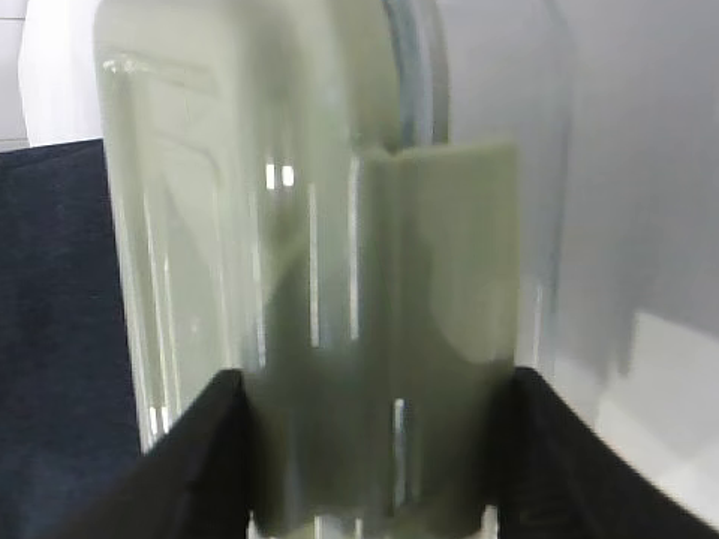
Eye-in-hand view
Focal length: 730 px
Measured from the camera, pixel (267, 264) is 4.0 inches away.
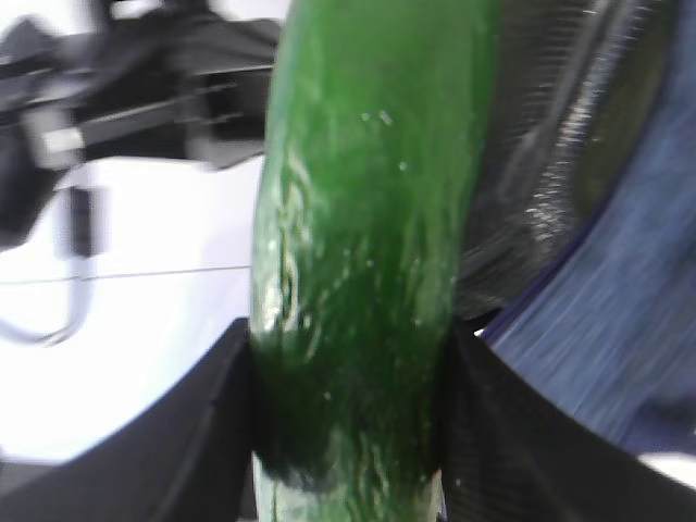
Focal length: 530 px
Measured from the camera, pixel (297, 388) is 3.6 inches away.
